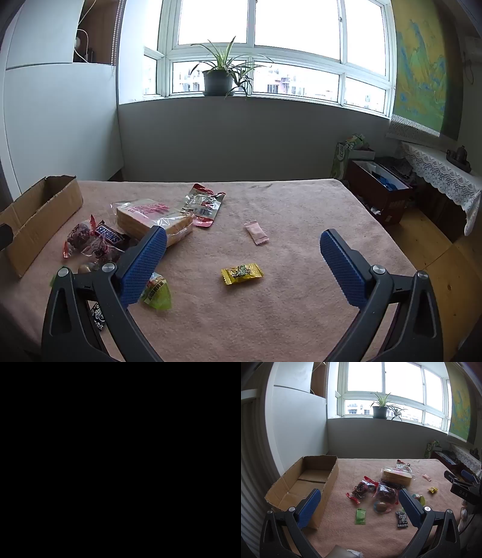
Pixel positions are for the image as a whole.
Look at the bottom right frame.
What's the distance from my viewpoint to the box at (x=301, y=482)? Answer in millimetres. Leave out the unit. 287
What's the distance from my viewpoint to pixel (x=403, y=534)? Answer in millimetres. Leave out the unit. 145
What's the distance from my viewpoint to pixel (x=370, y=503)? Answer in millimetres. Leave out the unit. 235
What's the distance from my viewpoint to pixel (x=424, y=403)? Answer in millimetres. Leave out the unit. 1241
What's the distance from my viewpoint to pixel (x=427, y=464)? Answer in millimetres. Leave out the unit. 427
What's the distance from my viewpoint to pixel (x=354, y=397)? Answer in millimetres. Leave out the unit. 1261
